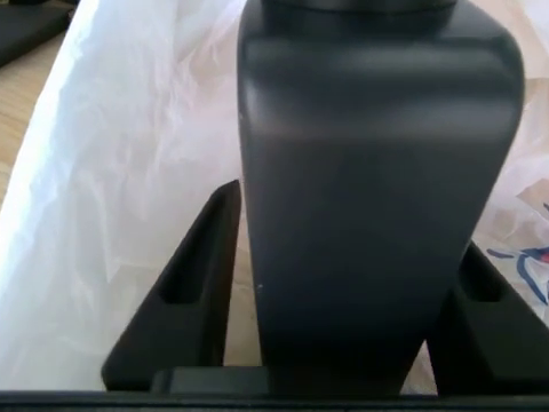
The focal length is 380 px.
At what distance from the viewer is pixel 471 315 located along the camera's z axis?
0.076 meters

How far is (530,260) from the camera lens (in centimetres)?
15.6

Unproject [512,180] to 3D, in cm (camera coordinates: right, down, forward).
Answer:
(12.1, -1.3, 18.6)

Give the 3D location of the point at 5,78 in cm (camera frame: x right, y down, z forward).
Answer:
(-21.5, -10.2, 31.4)

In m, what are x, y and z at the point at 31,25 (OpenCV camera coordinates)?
(-0.230, -0.171, 0.371)

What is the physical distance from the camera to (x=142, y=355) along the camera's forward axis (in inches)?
2.72

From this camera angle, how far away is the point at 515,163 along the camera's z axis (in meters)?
0.189

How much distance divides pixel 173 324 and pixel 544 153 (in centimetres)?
19.6

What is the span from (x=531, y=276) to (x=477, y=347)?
10.6 cm

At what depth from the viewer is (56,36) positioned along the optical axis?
1.279 feet

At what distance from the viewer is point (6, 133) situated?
0.252 meters

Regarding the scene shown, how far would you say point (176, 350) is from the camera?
0.229ft

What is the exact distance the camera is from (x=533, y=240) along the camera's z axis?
16.4 cm

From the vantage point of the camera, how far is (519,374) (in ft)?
0.209
